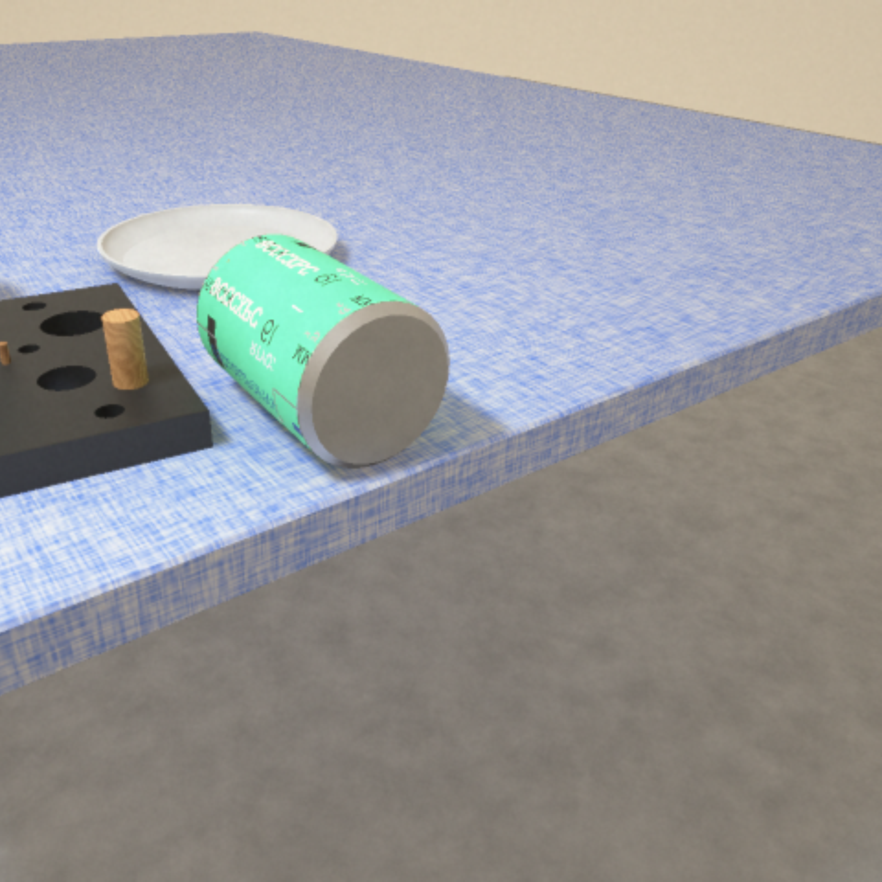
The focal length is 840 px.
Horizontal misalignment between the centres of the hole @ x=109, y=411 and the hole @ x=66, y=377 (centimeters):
4.2 centimeters
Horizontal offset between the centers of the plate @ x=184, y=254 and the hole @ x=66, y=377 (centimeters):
22.8 centimeters
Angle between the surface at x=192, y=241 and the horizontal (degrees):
0 degrees
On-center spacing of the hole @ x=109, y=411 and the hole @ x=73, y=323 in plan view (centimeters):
10.5 centimeters
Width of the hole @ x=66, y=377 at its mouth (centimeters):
2.6 centimeters
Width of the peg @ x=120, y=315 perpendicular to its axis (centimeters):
1.6 centimeters
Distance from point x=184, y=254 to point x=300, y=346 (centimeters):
29.6 centimeters
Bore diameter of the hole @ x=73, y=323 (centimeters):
3.4 centimeters
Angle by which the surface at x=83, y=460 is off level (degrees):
90 degrees
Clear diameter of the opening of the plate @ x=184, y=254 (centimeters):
15.7 centimeters
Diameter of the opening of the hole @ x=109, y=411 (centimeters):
1.3 centimeters
